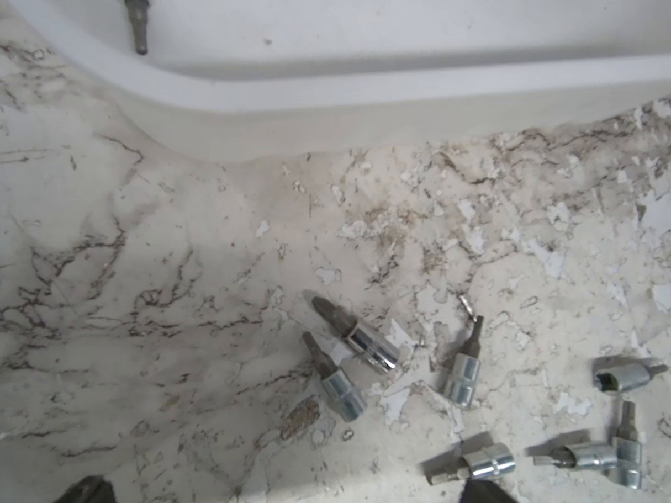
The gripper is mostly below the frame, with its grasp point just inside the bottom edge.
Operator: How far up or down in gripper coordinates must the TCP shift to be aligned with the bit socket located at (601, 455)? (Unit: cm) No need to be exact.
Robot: down by 4 centimeters
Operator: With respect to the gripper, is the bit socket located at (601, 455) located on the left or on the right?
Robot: right
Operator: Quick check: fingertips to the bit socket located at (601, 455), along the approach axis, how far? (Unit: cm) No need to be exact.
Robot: 4 centimeters
